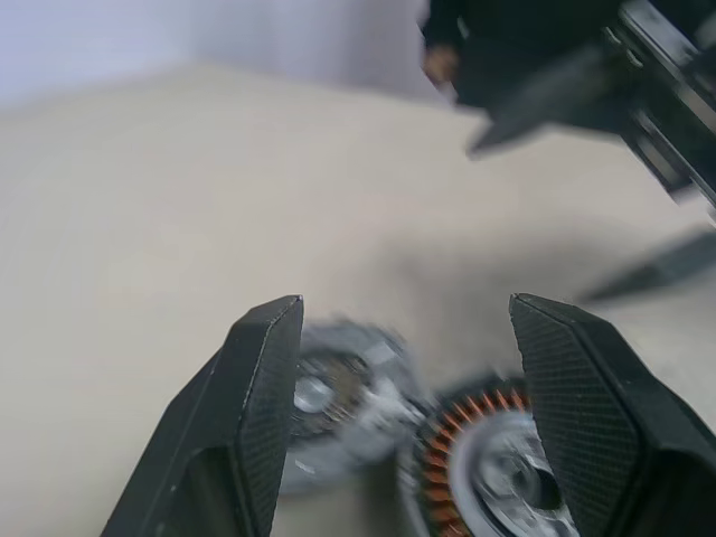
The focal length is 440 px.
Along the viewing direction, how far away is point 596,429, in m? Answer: 0.067 meters
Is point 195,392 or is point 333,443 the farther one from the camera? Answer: point 333,443
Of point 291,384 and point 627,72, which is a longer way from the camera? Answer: point 627,72
